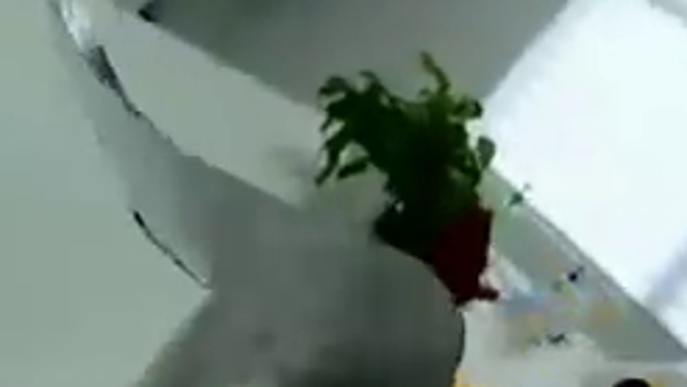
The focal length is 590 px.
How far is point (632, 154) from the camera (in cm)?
232.1
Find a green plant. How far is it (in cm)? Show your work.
Position in the image: (415, 140)
Opposite edges: (332, 79), (472, 211)
Apparent size = sqrt((472 - 332)^2 + (211 - 79)^2) = 192 px
Real size: about 37.9 cm
Depth = focal length * real size / apparent size = 590 * 37.9 / 192 = 116.5 cm
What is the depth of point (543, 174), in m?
2.483
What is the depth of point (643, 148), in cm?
230.6
